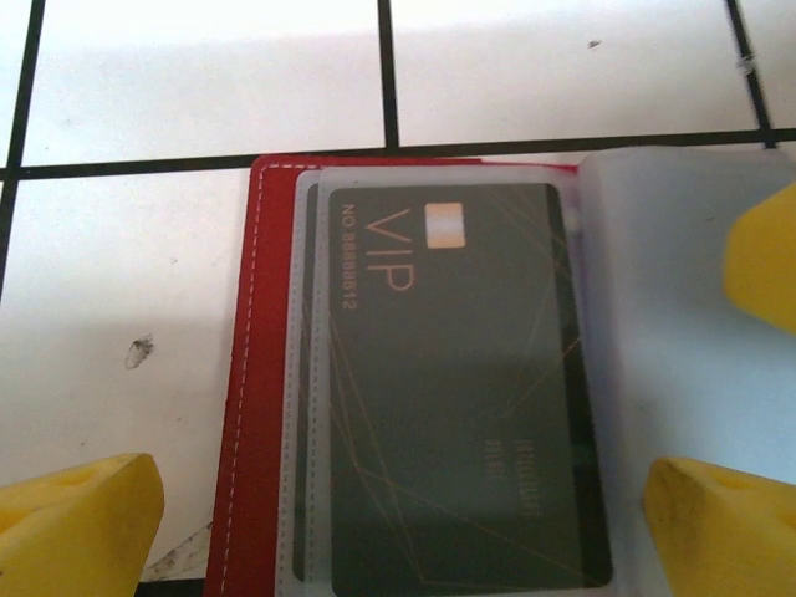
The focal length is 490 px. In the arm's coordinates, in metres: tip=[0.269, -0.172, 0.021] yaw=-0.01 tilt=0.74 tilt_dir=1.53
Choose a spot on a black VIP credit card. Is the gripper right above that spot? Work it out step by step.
Black VIP credit card: pixel (454, 384)
Spot straight below the gripper: (403, 480)
Gap right in the picture ≈ 0.010 m
Gap up in the picture ≈ 0.019 m
Picture right, in the arm's axes = (cos(yaw), sin(yaw)) = (cos(-0.01), sin(-0.01)) = (1.000, -0.010)
Picture up, in the arm's axes = (-sin(yaw), cos(yaw)) = (0.010, 1.000)
Move = gap right × picture right + gap up × picture up = 0.010 × (1.000, -0.010) + 0.019 × (0.010, 1.000) = (0.010, 0.019) m
Goal = tip + move = (0.269, -0.172) + (0.010, 0.019) = (0.279, -0.153) m
Length of the move = √(0.010² + 0.019²) = 0.021 m
Lined up (within 0.02 m)? 0.021 ≥ 0.02, so no
